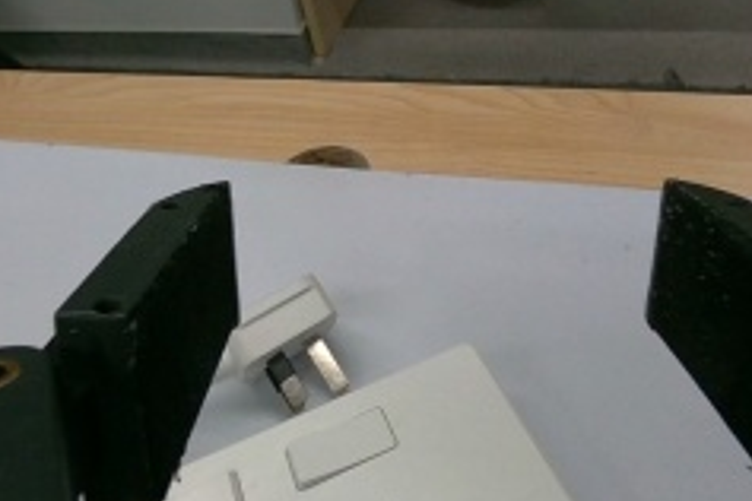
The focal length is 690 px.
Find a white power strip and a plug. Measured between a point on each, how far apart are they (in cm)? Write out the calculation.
White power strip: at (404, 477), depth ≈ 18.5 cm
Plug: at (277, 334), depth ≈ 21.9 cm
Gap across the image ≈ 5.0 cm
Depth gap = 21.9 - 18.5 = 3.4 cm
Straight-line distance = √(gap across the image² + depth gap²) = √(5.0² + 3.4²) = 6.0 cm
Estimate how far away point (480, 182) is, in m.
0.305
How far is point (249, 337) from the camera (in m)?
0.217
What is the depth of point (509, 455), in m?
0.186
